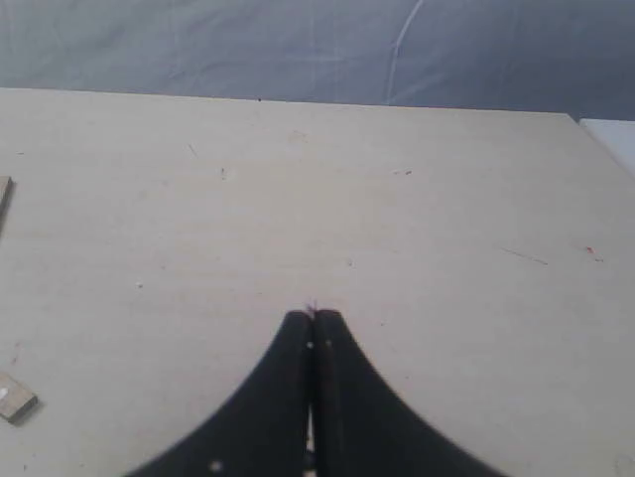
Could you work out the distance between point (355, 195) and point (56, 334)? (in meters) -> 0.281m
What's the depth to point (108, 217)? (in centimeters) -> 43.4cm
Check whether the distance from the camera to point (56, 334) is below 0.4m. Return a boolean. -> True
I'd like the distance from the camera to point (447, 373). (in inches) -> 12.7in
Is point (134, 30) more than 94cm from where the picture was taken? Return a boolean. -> False
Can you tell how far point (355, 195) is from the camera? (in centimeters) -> 48.3cm
